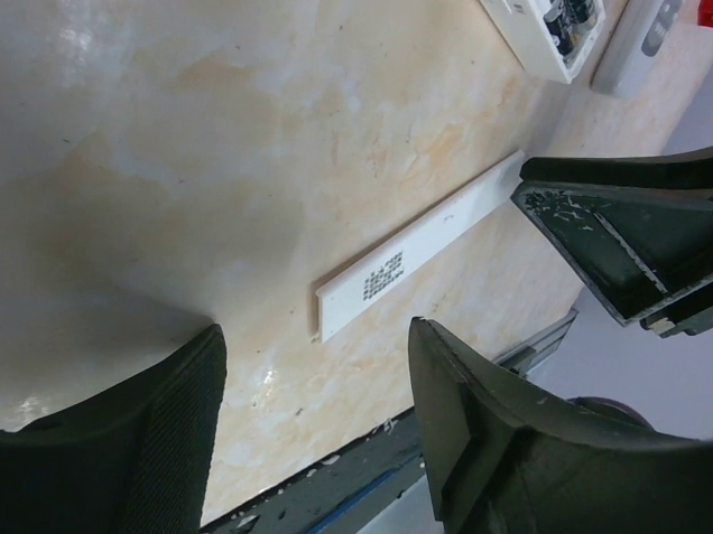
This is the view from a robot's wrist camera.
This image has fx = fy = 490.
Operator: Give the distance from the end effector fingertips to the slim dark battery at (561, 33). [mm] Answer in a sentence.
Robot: It measures 139 mm.
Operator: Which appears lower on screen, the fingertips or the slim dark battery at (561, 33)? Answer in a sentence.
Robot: In the 2D image, the fingertips appear lower than the slim dark battery at (561, 33).
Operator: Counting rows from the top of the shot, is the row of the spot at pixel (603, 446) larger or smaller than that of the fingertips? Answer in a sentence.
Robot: The row number is larger for the spot at pixel (603, 446).
